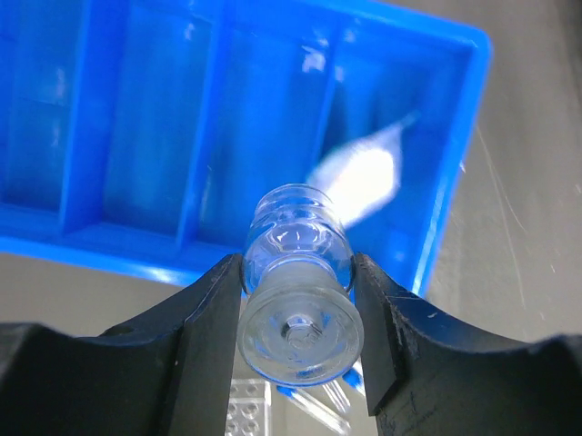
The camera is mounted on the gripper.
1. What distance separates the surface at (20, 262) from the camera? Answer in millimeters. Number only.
312
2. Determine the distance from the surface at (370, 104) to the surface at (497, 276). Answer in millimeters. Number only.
203
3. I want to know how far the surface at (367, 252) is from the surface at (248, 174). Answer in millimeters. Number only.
125
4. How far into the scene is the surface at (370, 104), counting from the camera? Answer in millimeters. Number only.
299
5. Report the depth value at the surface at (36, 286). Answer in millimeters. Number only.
316
